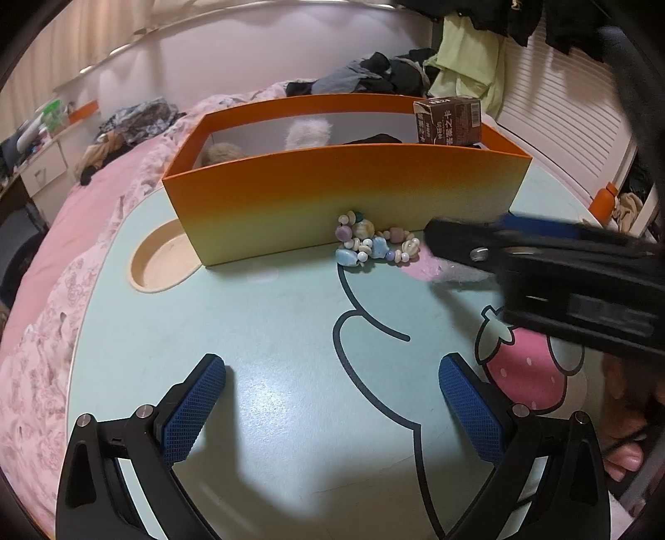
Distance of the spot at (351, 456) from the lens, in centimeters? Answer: 9.2 cm.
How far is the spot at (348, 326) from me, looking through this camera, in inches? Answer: 5.2 in.
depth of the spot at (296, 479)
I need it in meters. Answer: 0.085 m.
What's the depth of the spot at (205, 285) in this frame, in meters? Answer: 0.149 m.
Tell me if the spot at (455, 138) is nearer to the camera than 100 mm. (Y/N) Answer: N.
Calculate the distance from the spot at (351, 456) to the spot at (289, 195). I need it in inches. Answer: 5.1 in.
